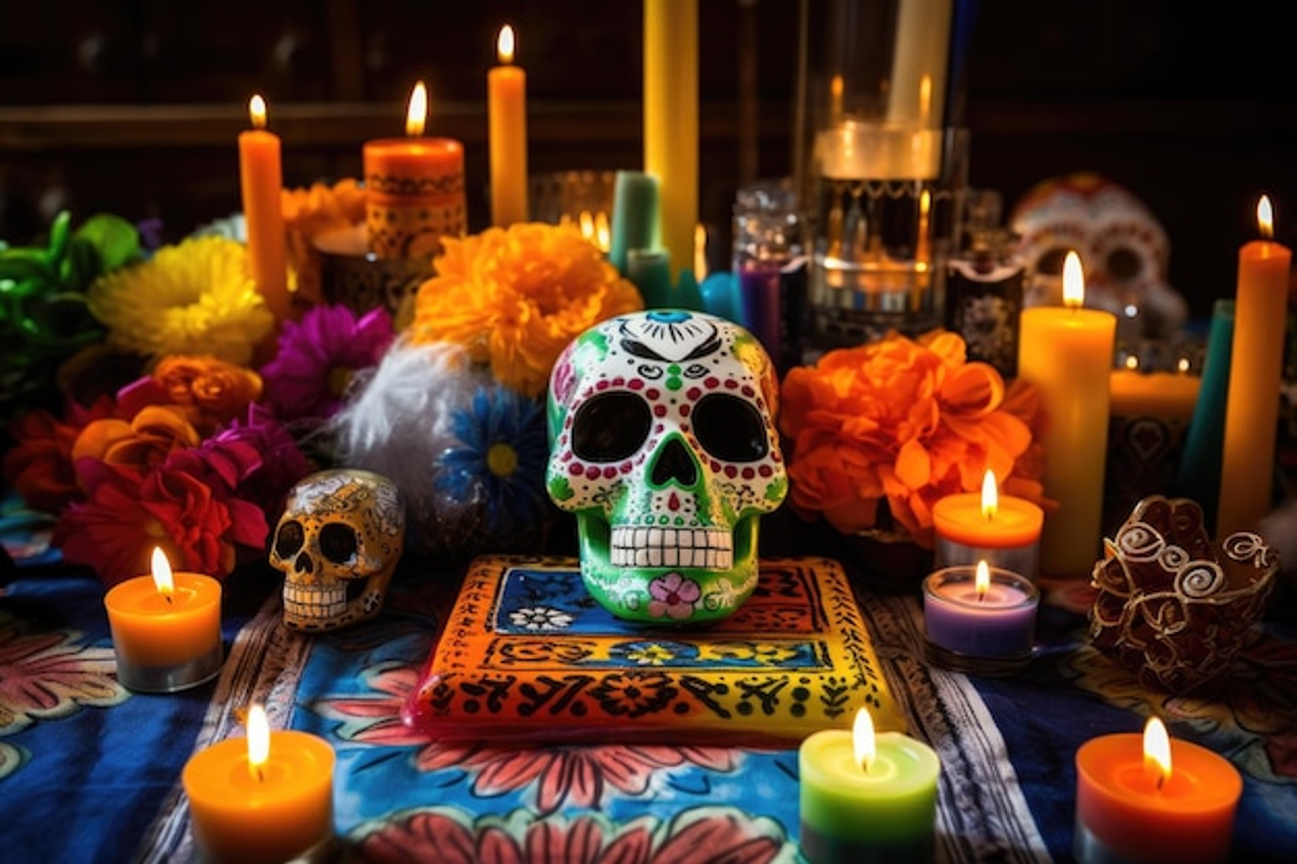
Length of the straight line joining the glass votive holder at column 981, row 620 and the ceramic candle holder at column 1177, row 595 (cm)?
8cm
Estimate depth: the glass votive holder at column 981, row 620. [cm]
101cm
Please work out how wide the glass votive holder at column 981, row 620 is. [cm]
5cm
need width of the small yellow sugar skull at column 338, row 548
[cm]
5cm
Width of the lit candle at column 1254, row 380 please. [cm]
2cm
